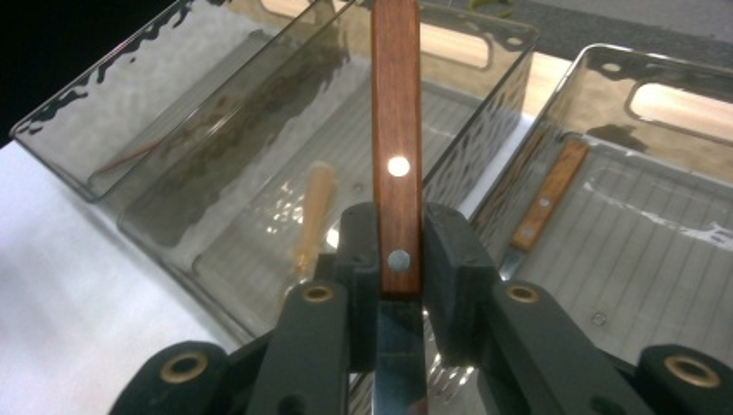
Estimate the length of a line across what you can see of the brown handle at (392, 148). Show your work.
Real size: about 1.1 cm
Endpoints: (374, 148), (420, 148)
Size in the image = 420 - 374 = 46 px
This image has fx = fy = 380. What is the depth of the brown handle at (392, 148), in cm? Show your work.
Distance = focal length * real size / size in the image = 380 * 1.1 / 46 = 9.1 cm
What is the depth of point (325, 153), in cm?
32.9
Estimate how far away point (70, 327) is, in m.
0.29
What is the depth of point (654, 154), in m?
0.26
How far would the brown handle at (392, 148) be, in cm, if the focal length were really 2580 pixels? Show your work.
Distance = focal length * real size / size in the image = 2580 * 1.1 / 46 = 61.7 cm
